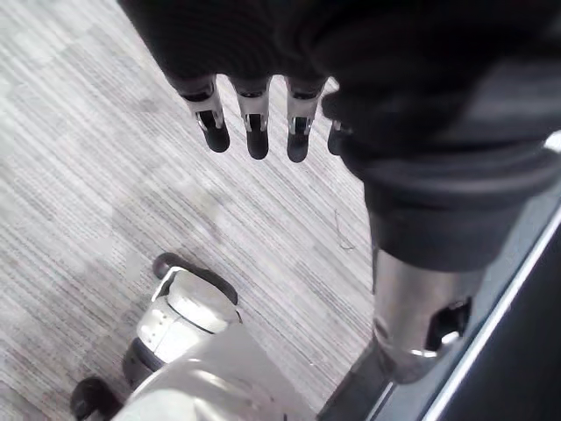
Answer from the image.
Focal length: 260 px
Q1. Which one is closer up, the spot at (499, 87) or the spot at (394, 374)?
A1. That would be the spot at (499, 87).

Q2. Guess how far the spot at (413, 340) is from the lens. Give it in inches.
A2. I'd estimate 3.7 inches.

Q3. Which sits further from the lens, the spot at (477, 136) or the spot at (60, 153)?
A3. That's the spot at (60, 153).

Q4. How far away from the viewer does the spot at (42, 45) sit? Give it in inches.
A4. About 20.1 inches.

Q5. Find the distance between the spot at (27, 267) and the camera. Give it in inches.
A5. Roughly 19.2 inches.

